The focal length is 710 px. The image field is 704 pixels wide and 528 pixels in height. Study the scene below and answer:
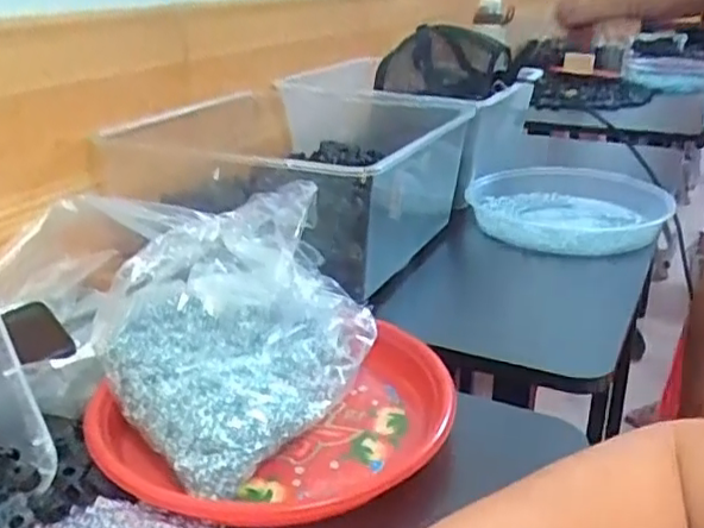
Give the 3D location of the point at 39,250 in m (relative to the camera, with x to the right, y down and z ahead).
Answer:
(-0.265, -0.012, 0.612)

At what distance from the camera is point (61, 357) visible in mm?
524

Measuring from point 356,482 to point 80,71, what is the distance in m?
0.627

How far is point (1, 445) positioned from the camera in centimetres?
41.8

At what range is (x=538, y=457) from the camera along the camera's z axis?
52.0 centimetres

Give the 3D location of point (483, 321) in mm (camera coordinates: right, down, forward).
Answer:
(174, 76, 942)

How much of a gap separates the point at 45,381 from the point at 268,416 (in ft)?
0.553

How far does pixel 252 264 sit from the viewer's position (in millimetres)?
541

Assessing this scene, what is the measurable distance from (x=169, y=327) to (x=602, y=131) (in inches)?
44.21

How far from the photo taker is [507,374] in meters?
0.578

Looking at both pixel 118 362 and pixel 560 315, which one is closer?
pixel 118 362

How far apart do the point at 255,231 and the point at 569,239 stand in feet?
1.248

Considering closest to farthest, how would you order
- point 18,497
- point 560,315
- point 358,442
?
point 18,497, point 358,442, point 560,315

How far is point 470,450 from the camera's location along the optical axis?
52.0cm

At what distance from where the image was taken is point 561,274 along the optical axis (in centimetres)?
82.7

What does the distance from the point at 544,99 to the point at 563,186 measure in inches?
23.06

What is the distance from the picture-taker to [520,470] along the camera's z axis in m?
0.524

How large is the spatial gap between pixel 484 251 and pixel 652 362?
1402 millimetres

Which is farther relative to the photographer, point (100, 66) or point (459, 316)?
point (459, 316)

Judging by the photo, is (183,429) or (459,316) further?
(459,316)

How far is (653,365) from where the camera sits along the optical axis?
200.9 centimetres

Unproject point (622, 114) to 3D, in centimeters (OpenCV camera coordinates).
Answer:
(59.3, -32.7, 155.9)

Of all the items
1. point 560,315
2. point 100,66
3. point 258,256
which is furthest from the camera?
point 560,315
